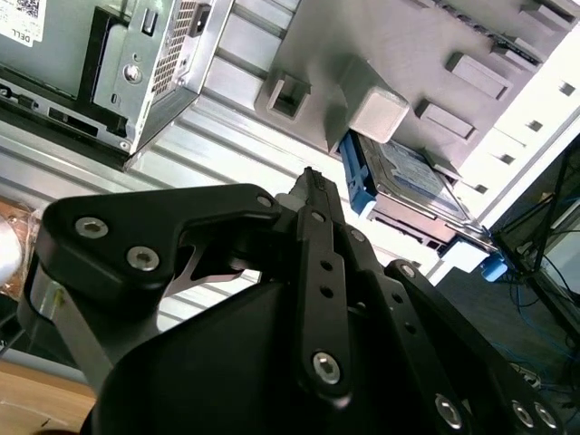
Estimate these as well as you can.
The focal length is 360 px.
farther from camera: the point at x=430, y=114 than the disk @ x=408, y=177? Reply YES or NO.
YES.
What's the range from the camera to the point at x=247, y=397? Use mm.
60 millimetres from the camera.
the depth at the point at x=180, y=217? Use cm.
Roughly 9.0 centimetres.
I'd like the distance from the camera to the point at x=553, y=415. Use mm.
I'd estimate 80 millimetres.
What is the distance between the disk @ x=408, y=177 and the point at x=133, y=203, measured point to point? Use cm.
The distance is about 23.1 centimetres.
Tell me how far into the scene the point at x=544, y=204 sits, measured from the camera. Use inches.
46.6 inches, roughly.
